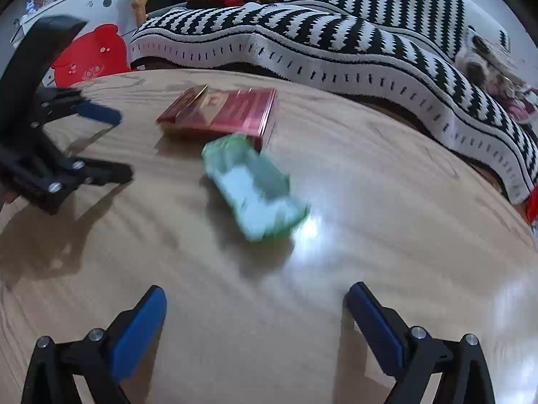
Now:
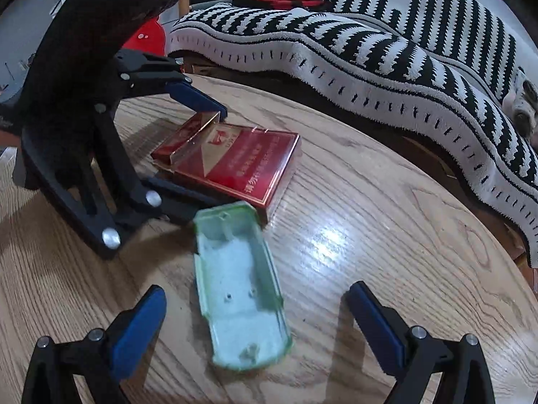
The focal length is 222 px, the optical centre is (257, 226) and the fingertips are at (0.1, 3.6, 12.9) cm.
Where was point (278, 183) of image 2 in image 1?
[266, 122]
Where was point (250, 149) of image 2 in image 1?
[240, 104]
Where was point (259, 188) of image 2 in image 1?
[253, 126]
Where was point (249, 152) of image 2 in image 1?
[239, 106]
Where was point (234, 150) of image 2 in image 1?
[227, 107]
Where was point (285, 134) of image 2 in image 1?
[265, 90]
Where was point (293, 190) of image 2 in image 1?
[277, 133]
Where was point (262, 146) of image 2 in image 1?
[248, 101]
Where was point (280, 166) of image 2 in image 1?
[266, 110]
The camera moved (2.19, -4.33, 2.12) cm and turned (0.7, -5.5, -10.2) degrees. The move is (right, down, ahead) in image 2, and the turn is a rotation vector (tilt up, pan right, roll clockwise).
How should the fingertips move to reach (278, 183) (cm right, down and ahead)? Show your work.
Same point in image 1: (266, 122)
Lens distortion: too large to triangulate
Depth ≈ 11.8 cm
Right of the camera = (x − centre x) × depth ÷ focal length = (278 − 257) × 11.8 ÷ 222 = 1.1 cm
Down from the camera = (y − centre y) × depth ÷ focal length = (183 − 226) × 11.8 ÷ 222 = -2.3 cm
Offset = (right, down, depth) − fingertips = (1.1, -2.3, 11.8) − (0.1, 3.6, 12.9) = (1.0, -5.9, -1.1) cm
Would the fingertips close on that exact spot? no
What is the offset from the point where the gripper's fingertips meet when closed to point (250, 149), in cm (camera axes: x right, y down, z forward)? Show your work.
Same point in image 1: (240, 104)
Lens distortion: too large to triangulate
Depth ≈ 12.8 cm
Right of the camera ≈ -0.4 cm
Down from the camera ≈ -4.6 cm
Offset = (right, down, depth) − fingertips = (-0.4, -4.6, 12.8) − (0.1, 3.6, 12.9) = (-0.5, -8.2, -0.1) cm
Would the fingertips close on that exact spot? no
